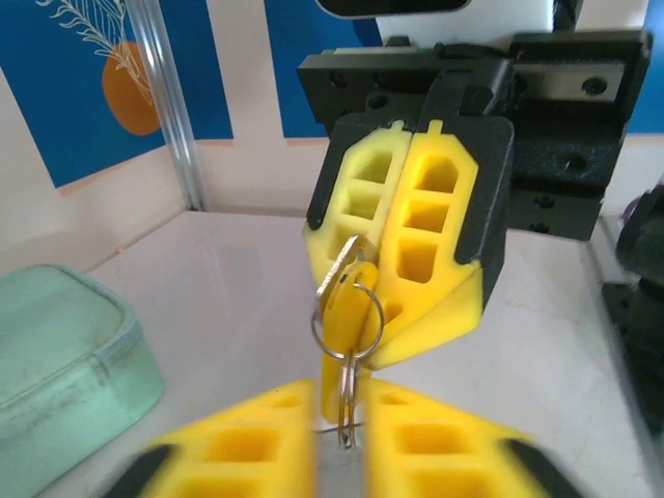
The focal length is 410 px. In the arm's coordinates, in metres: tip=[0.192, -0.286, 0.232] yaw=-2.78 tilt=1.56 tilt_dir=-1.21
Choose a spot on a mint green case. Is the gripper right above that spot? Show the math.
Mint green case: at (81, 378)
Where the gripper would land: below the picture
Error right in the picture ≈ -0.218 m
Error up in the picture ≈ 0.171 m
Picture right, in the arm's axes = (cos(yaw), sin(yaw)) = (cos(-2.78), sin(-2.78)) = (-0.935, -0.354)
Picture up, in the arm's axes = (-sin(yaw), cos(yaw)) = (0.354, -0.935)
Move = error right × picture right + error up × picture up = -0.218 × (-0.935, -0.354) + 0.171 × (0.354, -0.935) = (0.264, -0.083) m
Goal = tip + move = (0.192, -0.286) + (0.264, -0.083) = (0.456, -0.369) m
Distance to move = √(0.264² + (-0.083)²) = 0.277 m
Lined up (within 0.02 m)? 0.277 ≥ 0.02, so no
